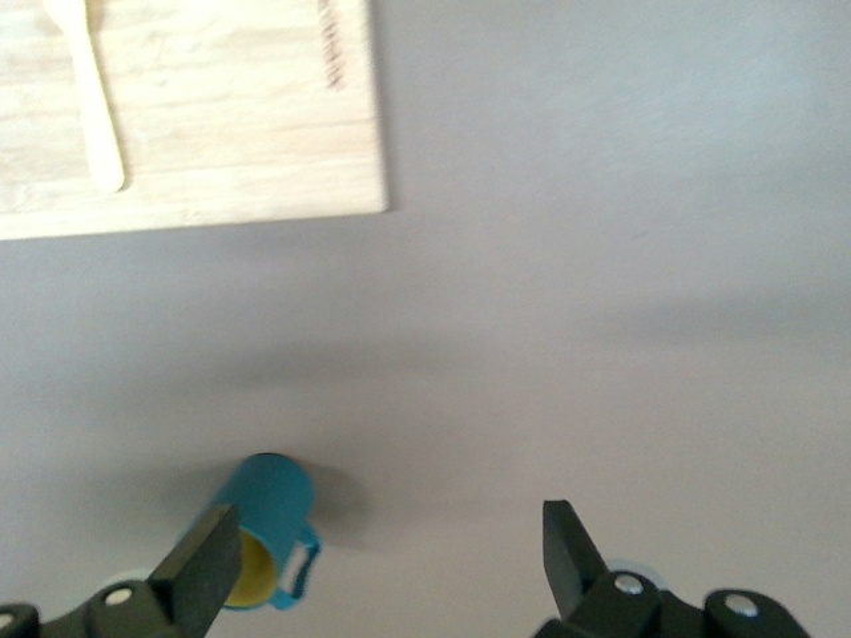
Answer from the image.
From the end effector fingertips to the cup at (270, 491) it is 27.4 centimetres.
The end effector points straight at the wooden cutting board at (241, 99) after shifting 11.4 centimetres left and 18.8 centimetres up.
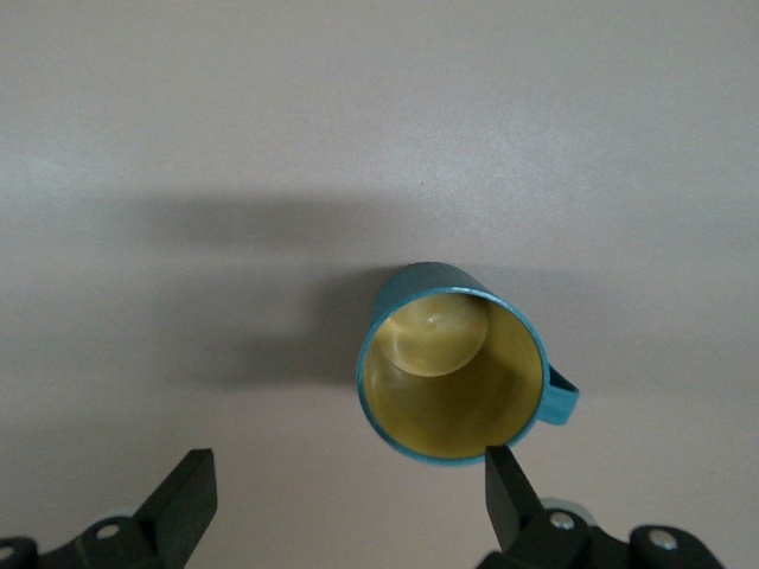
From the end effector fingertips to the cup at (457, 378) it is 12.8 centimetres.
